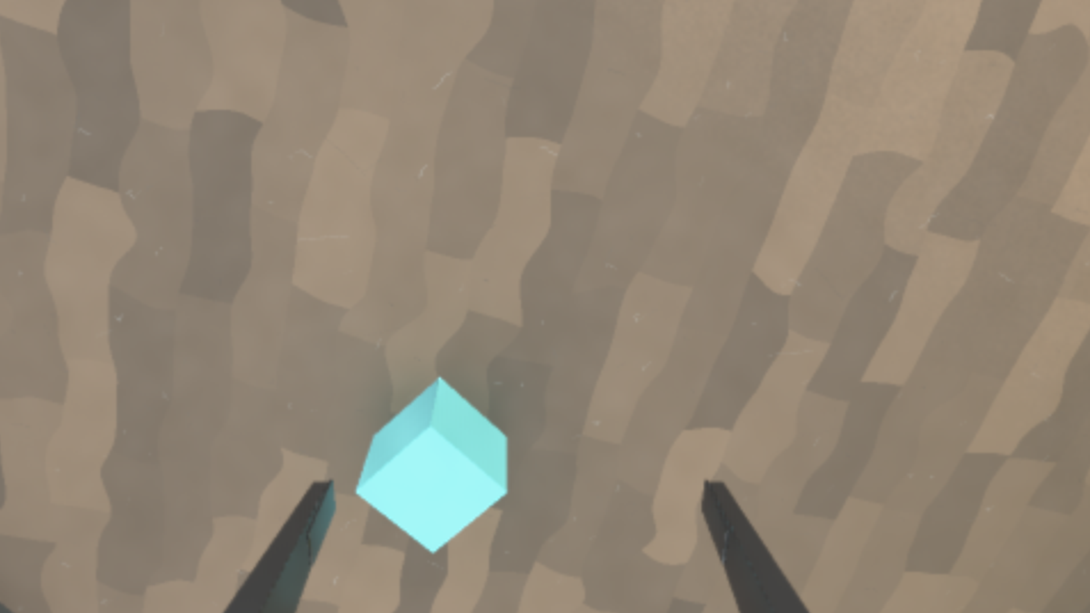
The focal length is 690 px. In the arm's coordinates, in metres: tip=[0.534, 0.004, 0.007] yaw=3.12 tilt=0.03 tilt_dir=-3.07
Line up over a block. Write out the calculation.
Block: at (435, 465)
Spot straight below the gripper: (516, 377)
Offset right in the image: about -0.027 m
Offset up in the image: about -0.014 m
Image right, in the arm's axes = (cos(yaw), sin(yaw)) = (cos(3.12), sin(3.12)) = (-1.000, 0.022)
Image up, in the arm's axes = (-sin(yaw), cos(yaw)) = (-0.022, -1.000)
Move = offset right * image right + offset up * image up = -0.027 * (-1.000, 0.022) + (-0.014) * (-0.022, -1.000) = (0.027, 0.013) m
New position = tip + move = (0.534, 0.004) + (0.027, 0.013) = (0.561, 0.017) m
Length of the move = sqrt(0.027^2 + 0.013^2) = 0.030 m
Lined up to begin with (within 0.02 m)? 0.030 >= 0.02, so no
